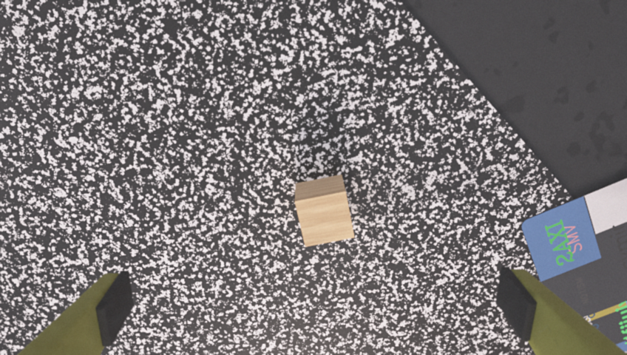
How far does the card at (x=586, y=256) sit from the gripper fingertips? Give it in inches. Format: JSON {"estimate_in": 5.3}
Distance, please: fingertips to the block at (x=323, y=211). Give it in inches. Format: JSON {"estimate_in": 1.7}
How far must you still advance to be level with pixel (x=560, y=164)? Give it in inches. Format: JSON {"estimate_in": 2.5}
Is pixel (x=351, y=149) to your left, gripper-wise? Format: JSON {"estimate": false}
how far is pixel (x=54, y=140) away from the gripper tips
Give it in inches. Format: JSON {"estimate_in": 4.7}
Does pixel (x=560, y=164) appear on the right-hand side relative to the gripper? Format: JSON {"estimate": true}
Along the approach vector, what's the offset from the TCP to pixel (x=351, y=149)? Give it in inches. Format: JSON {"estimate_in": 2.4}
